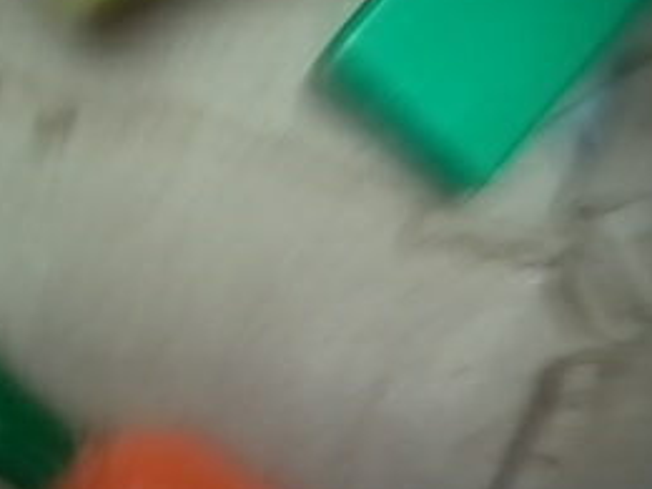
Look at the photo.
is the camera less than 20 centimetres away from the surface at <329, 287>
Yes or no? Yes
